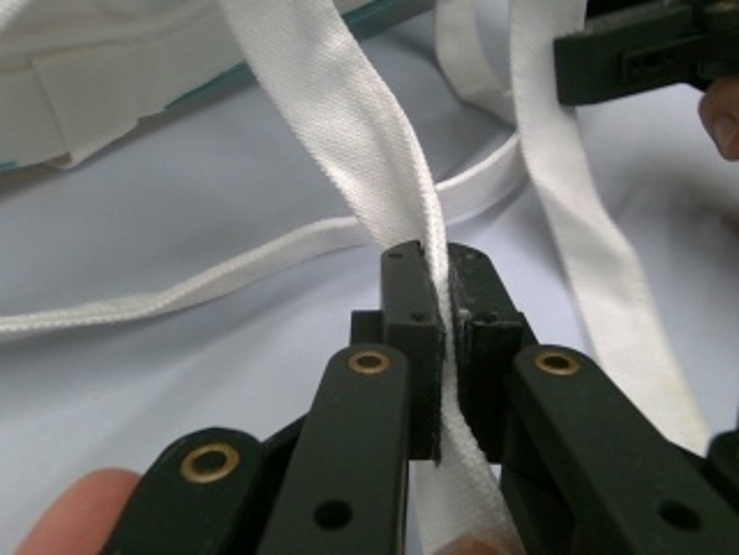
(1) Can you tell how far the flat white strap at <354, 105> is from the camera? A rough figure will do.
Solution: 101 mm.
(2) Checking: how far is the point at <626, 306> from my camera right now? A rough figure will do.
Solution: 172 mm.
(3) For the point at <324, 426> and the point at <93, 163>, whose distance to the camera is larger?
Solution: The point at <93, 163>.
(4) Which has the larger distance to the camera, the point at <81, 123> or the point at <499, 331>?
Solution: The point at <81, 123>.
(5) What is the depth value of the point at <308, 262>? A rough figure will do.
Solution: 162 mm.
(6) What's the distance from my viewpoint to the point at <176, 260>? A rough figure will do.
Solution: 151 mm.
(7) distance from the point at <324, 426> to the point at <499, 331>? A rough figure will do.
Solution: 32 mm.
